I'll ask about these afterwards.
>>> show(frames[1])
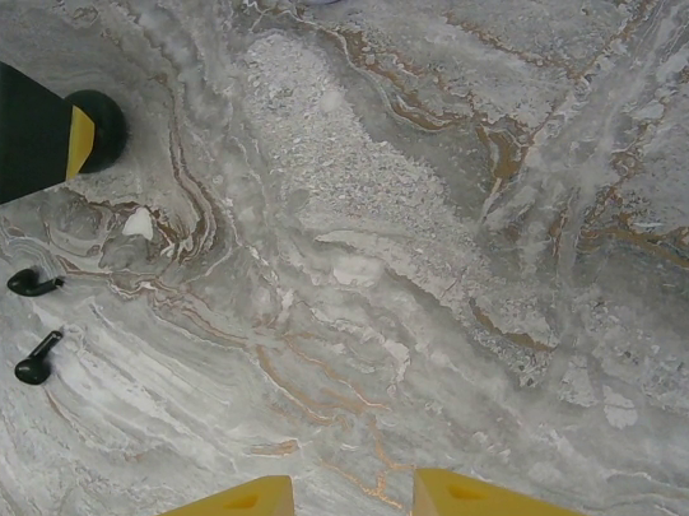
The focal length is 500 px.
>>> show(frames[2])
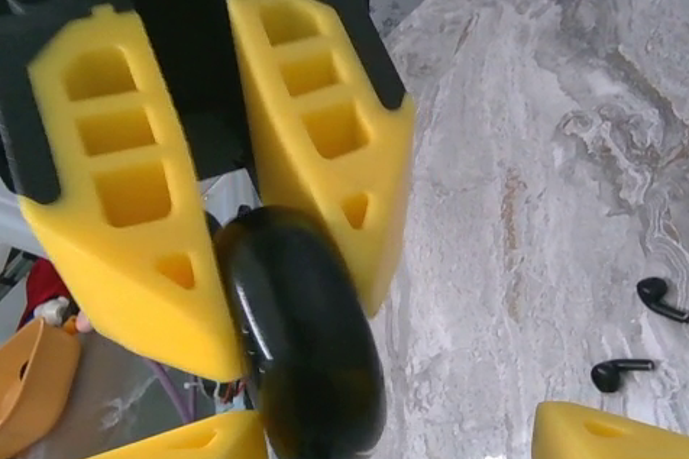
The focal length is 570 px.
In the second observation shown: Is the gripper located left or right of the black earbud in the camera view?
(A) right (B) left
B
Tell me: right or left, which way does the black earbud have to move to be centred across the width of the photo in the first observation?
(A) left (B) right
B
